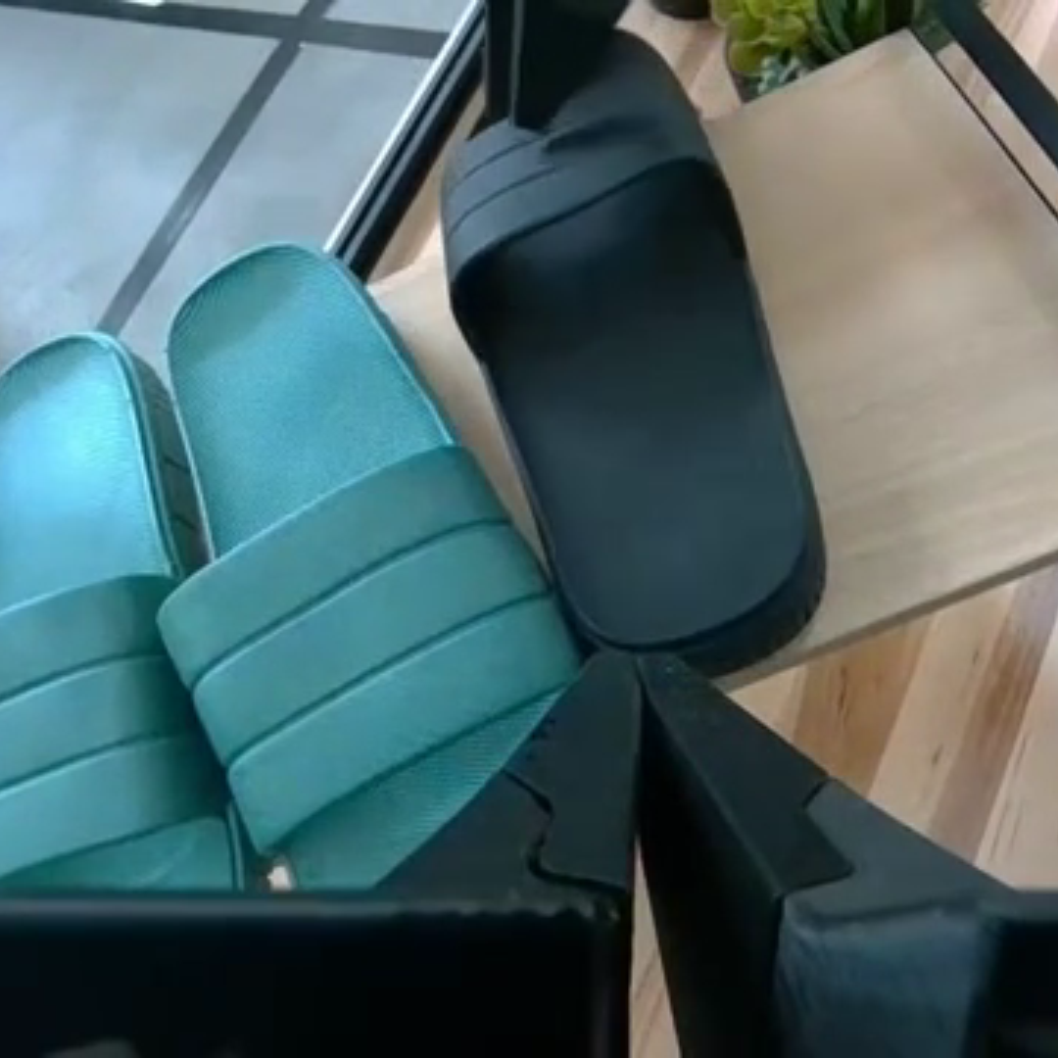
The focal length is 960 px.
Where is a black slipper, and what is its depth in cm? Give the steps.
Position in the image: (603, 298)
Edge pixels: (502, 417), (761, 319)
Apparent size = sqrt((761 - 502)**2 + (417 - 319)**2) = 277 px
Physical size ~ 7.8 cm
Depth = focal length * physical size / apparent size = 960 * 7.8 / 277 = 27.0 cm
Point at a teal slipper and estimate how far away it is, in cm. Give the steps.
Position in the image: (368, 645)
Edge pixels: (161, 633), (490, 490)
Apparent size = sqrt((490 - 161)**2 + (633 - 490)**2) = 359 px
Physical size ~ 9.9 cm
Depth = focal length * physical size / apparent size = 960 * 9.9 / 359 = 26.5 cm
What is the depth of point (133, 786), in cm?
26.1
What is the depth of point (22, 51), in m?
2.544
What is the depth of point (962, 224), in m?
0.302
